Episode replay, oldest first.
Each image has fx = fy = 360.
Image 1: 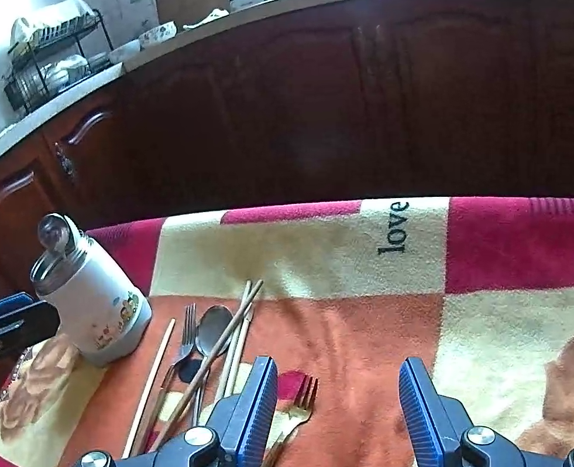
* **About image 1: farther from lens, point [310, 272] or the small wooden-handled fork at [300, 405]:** Point [310, 272]
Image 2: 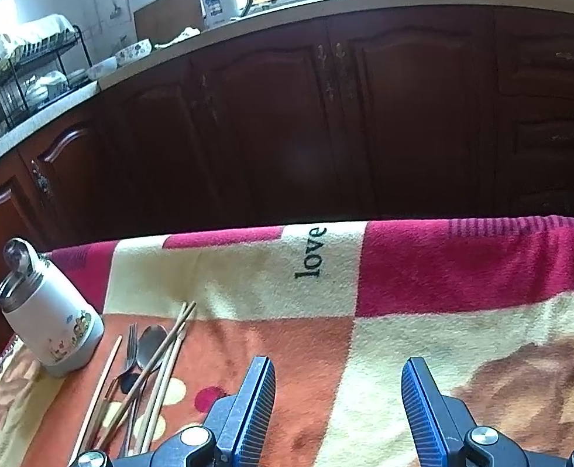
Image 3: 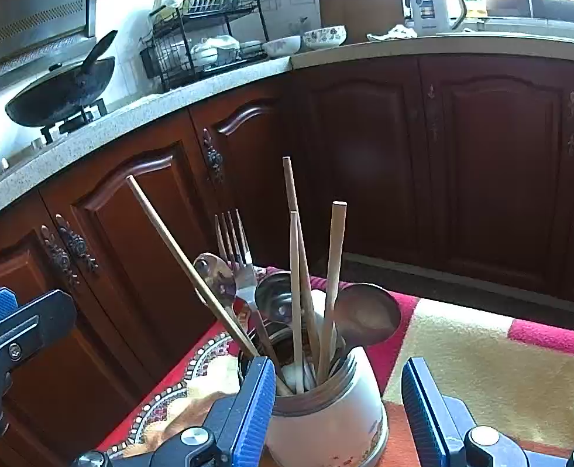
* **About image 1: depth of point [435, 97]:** 84.5 centimeters
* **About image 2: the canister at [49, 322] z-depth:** 34.5 centimeters
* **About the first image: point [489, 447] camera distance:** 6.3 centimeters
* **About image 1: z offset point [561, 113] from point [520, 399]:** 50.9 centimeters
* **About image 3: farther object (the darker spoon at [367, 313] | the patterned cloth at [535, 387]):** The patterned cloth
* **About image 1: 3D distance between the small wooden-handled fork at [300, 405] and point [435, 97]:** 85.2 centimeters
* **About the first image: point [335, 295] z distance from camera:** 33.0 centimeters
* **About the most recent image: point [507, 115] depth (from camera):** 72.4 centimeters
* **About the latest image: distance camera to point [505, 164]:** 79.2 centimeters
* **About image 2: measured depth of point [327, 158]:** 104.7 centimeters
